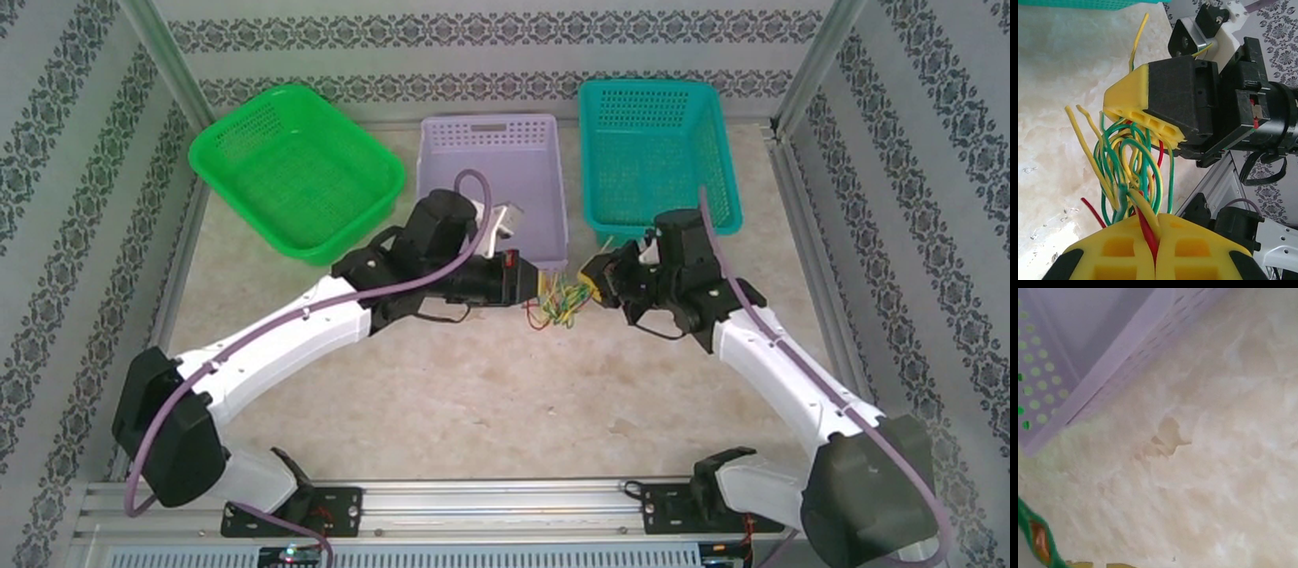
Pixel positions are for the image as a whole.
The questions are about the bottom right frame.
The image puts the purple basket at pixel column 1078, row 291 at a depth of 33.4 cm.
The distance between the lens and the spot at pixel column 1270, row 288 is 21.4 cm.
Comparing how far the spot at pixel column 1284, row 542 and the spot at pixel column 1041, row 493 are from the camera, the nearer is the spot at pixel column 1284, row 542.
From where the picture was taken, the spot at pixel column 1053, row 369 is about 37.6 cm away.
